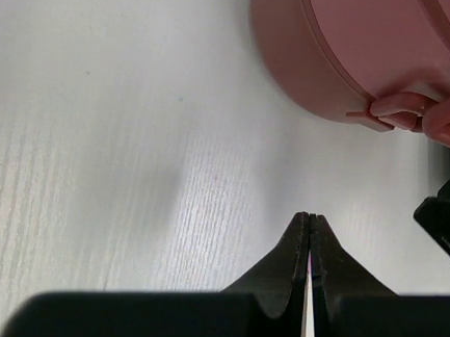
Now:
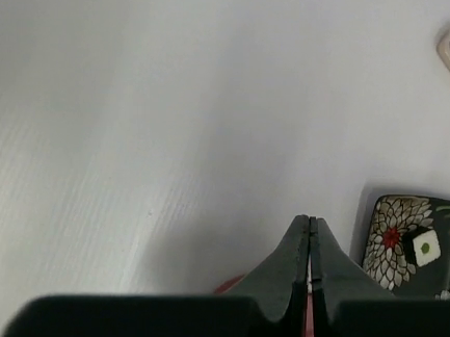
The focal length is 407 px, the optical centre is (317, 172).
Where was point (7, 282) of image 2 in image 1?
out of view
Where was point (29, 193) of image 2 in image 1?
out of view
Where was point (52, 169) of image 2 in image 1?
out of view
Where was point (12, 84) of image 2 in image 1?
out of view
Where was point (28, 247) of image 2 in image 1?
out of view
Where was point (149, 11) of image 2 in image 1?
out of view
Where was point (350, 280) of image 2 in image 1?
on the gripper
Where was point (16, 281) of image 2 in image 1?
out of view
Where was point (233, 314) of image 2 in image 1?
on the gripper
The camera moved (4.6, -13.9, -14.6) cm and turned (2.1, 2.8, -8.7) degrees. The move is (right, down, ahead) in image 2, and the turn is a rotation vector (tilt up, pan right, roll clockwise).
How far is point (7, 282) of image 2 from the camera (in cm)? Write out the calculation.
Same point in image 1: out of view, so can't triangulate
Estimated depth ≈ 32.8 cm
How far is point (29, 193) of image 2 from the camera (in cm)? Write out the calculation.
Same point in image 1: out of view, so can't triangulate
Estimated depth ≈ 33.0 cm
